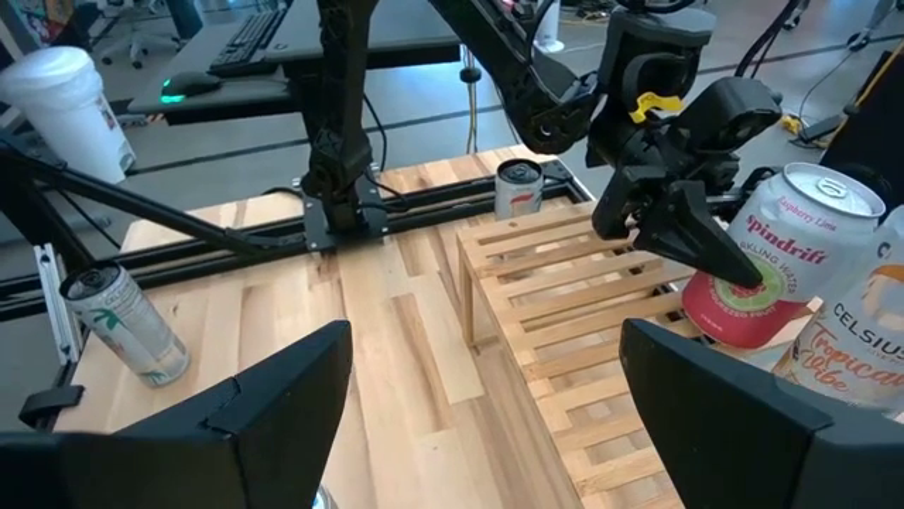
Query: How far ahead of the fingertips is the red-and-white Spindrift can seen at (764, 262), measured along the gripper's pointing direction in m?
Result: 0.163 metres
Query: With respect to the gripper, is the red-and-white Spindrift can seen at (764, 262) located on the left or on the right?
Result: right
